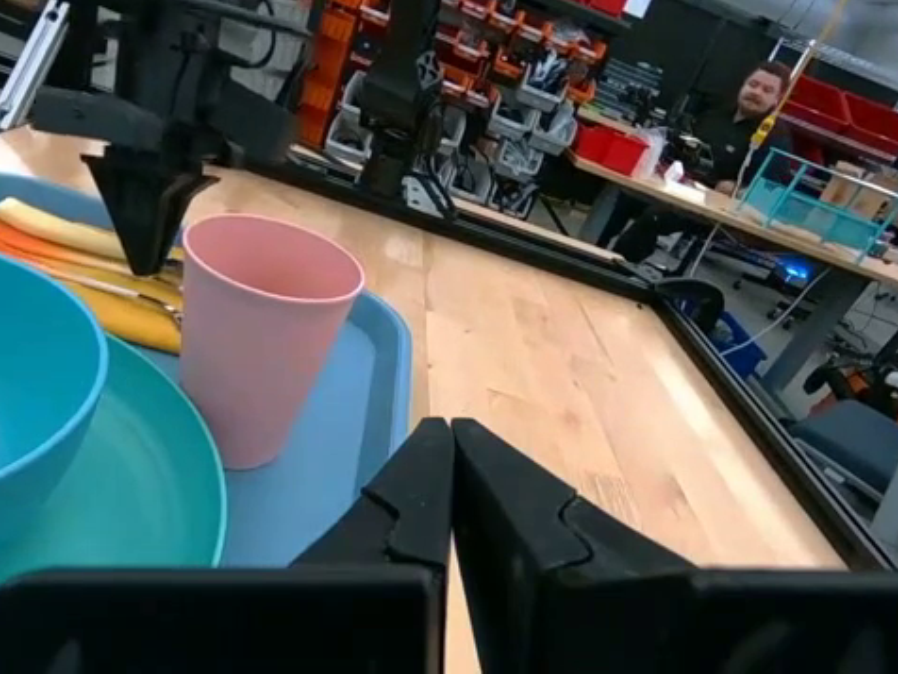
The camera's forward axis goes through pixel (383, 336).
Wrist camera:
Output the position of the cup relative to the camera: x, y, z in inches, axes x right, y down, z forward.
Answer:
(-1.8, -0.1, 10.1)
